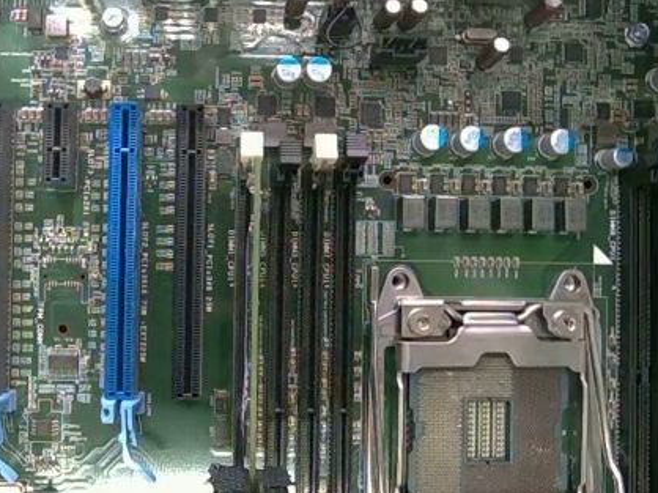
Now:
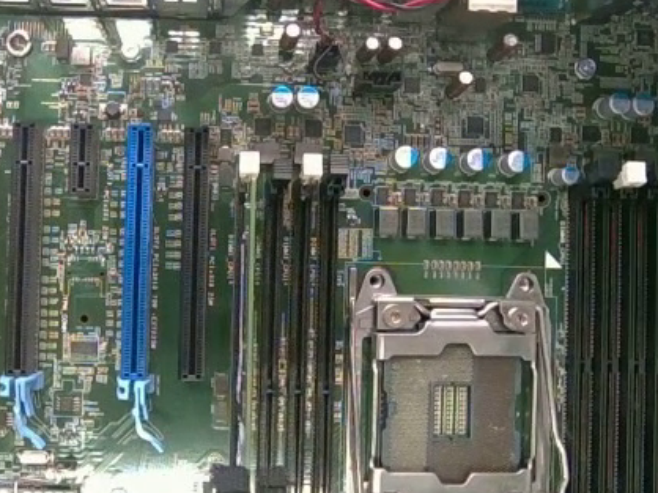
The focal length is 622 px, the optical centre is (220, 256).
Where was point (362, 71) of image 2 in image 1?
[382, 39]
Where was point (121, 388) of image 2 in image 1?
[106, 409]
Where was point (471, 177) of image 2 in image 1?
[507, 160]
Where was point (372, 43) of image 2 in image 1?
[392, 6]
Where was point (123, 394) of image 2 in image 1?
[108, 416]
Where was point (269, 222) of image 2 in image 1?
[276, 215]
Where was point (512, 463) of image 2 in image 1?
[559, 490]
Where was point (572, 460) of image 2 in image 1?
[628, 486]
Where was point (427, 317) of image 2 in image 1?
[459, 322]
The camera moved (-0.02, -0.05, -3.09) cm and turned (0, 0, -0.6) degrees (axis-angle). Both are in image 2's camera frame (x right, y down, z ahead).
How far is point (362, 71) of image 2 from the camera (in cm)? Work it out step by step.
In image 1: (382, 39)
Lens distortion: small
Corrected for the turn = (382, 39) rotated by (0, 0, 0.6) degrees = (384, 41)
Parallax in y = 41 − 71 = -30 px
Pixels from centre = 41 − 256 = -215 px
Depth = (focal length × move down − pixels from centre × move ahead) / parallax = (622 × (-0.05) − (-215) × (-3.09)) / (-30) = (-31.1 − 664.35) / (-30) = -695.45 / (-30) = 23.2 cm
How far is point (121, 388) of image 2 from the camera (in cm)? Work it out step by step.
In image 1: (106, 409)
Lens distortion: small
Corrected for the turn = (106, 409) rotated by (0, 0, 0.6) degrees = (104, 408)
Parallax in y = 408 − 388 = 20 px
Pixels from centre = 408 − 256 = 152 px
Depth = (focal length × move down − pixels from centre × move ahead) / parallax = (622 × (-0.05) − 152 × (-3.09)) / 20 = (-31.1 − (-469.68)) / 20 = 438.58 / 20 = 21.9 cm
